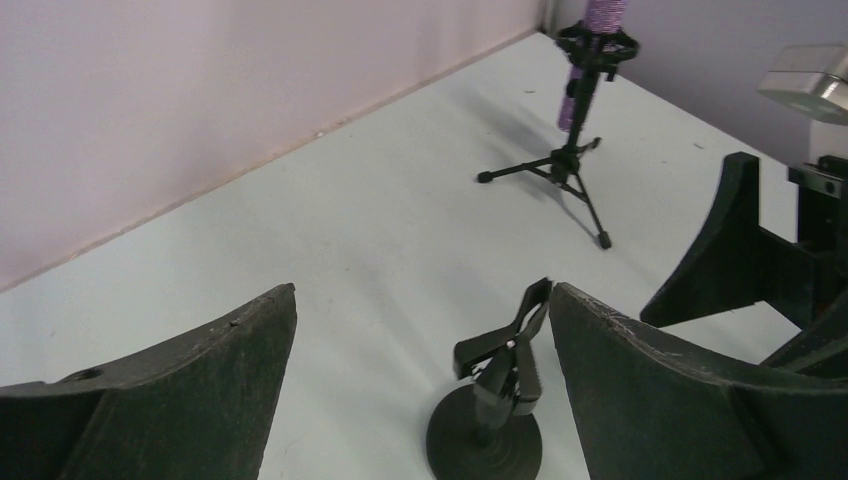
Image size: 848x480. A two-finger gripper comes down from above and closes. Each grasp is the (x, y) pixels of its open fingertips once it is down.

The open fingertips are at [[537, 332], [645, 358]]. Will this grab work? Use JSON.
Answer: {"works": false, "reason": "finger_hits_object"}

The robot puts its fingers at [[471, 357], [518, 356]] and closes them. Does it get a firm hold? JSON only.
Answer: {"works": false, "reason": "too_narrow"}

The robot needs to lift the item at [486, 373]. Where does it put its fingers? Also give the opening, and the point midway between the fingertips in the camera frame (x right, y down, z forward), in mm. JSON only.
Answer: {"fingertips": [[448, 340], [552, 358]], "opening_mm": 64, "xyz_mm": [44, 67, 264]}

